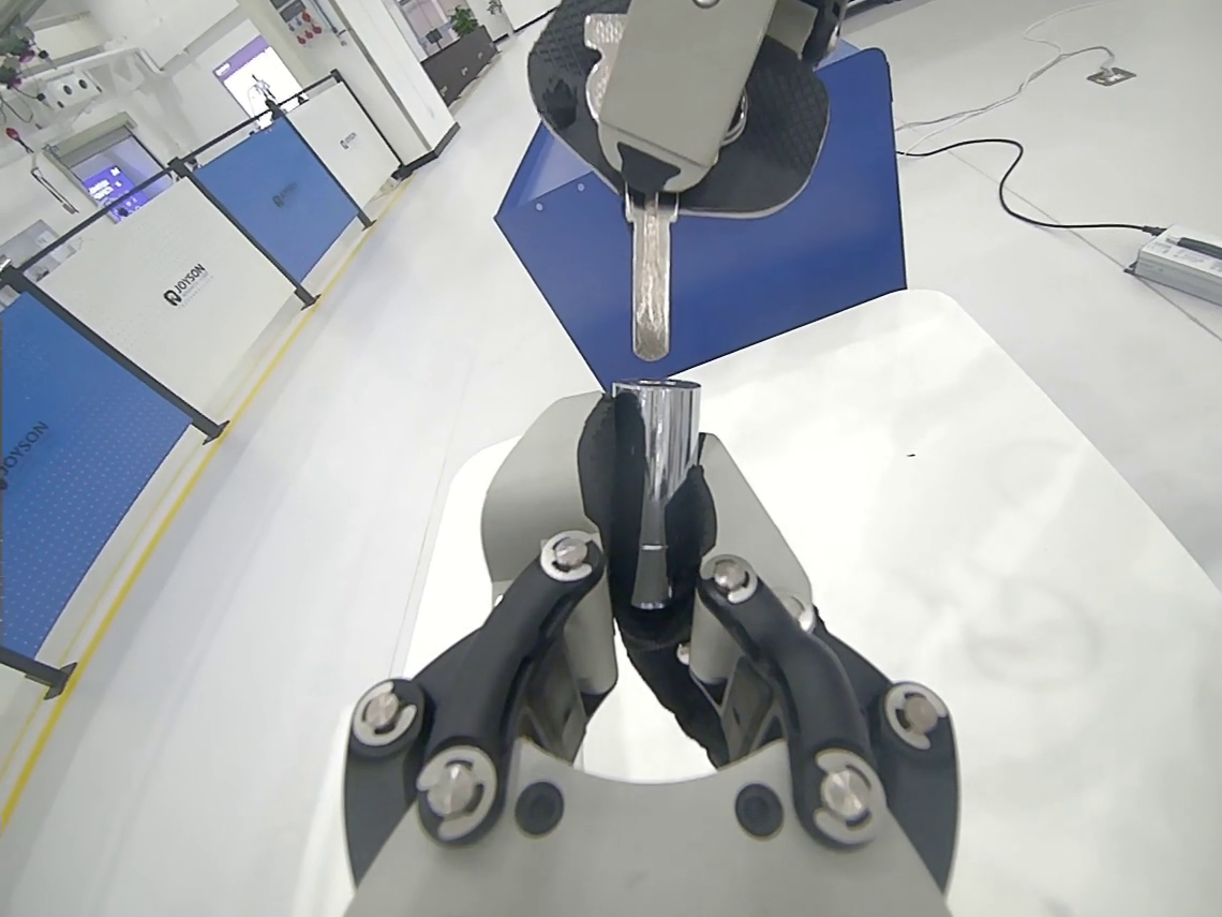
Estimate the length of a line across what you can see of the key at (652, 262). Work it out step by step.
Physical size ≈ 3.1 cm
Edges: (652, 202), (652, 360)
Size in the image = 360 − 202 = 158 px
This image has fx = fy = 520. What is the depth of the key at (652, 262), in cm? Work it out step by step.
Depth = focal length × physical size / size in the image = 520 × 3.1 / 158 = 10.2 cm
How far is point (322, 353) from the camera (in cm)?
303.3
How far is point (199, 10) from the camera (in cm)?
406.1
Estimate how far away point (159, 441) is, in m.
2.609
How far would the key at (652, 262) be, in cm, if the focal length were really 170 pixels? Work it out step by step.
Depth = focal length × physical size / size in the image = 170 × 3.1 / 158 = 3.3 cm
